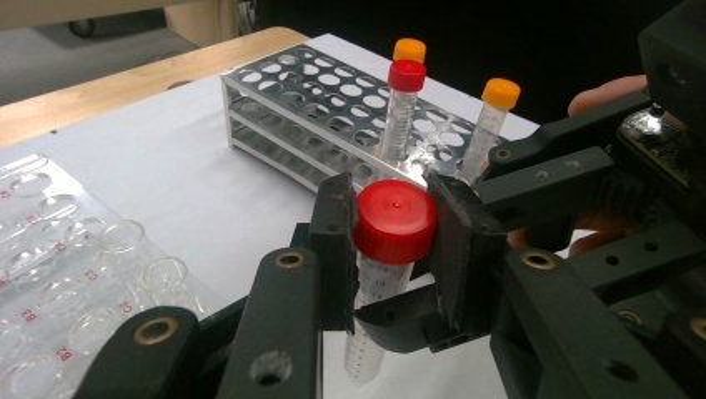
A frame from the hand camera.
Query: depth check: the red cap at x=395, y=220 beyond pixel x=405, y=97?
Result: No.
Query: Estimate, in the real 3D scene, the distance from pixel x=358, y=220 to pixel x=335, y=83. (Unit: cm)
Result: 24.1 centimetres.
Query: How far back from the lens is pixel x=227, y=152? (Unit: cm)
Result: 33.5 centimetres.
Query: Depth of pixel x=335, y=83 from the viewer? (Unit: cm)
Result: 30.5 centimetres.
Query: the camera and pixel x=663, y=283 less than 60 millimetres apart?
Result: No.
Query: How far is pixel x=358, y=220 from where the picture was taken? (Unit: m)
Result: 0.088 metres.
